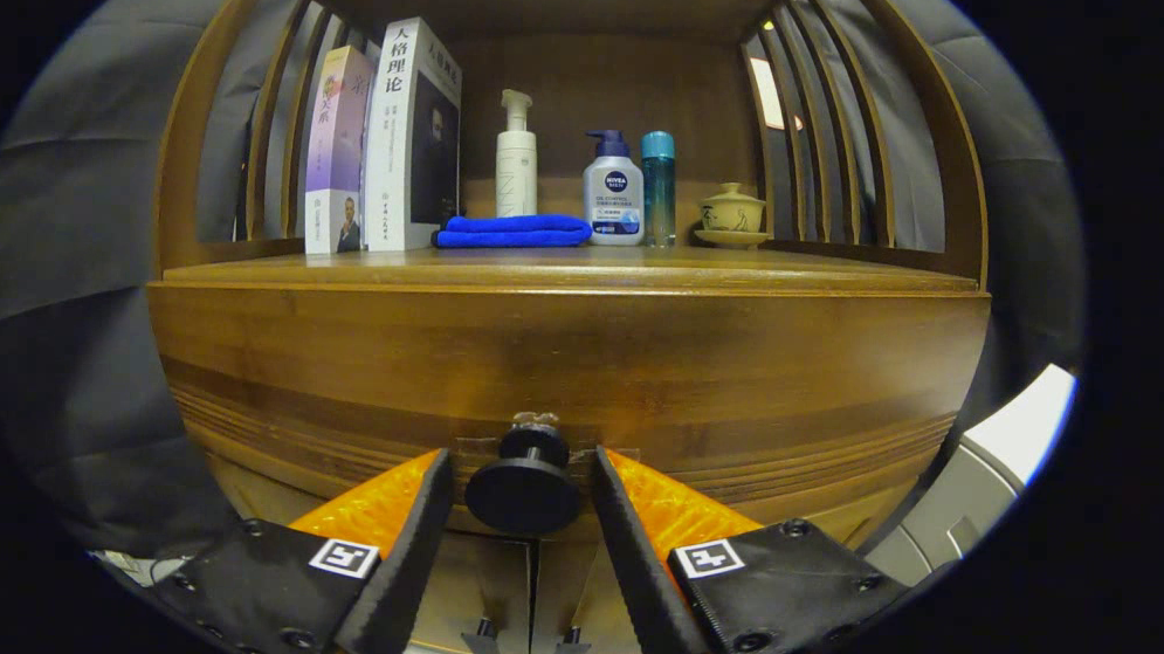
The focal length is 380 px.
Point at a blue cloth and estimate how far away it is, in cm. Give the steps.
Position in the image: (519, 232)
Opposite edges: (436, 233), (589, 229)
Span in pixels = sqrt((589 - 436)**2 + (233 - 229)**2) = 153 px
True span ~ 13.5 cm
Depth = focal length * true span / span in pixels = 380 * 13.5 / 153 = 33.5 cm
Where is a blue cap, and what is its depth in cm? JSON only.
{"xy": [655, 140], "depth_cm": 35.8}
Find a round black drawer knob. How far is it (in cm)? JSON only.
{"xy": [519, 489], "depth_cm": 11.3}
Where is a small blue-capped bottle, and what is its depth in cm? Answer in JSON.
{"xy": [660, 234], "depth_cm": 38.7}
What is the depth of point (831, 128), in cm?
25.5
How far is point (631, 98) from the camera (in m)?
0.444
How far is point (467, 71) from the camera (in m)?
0.464
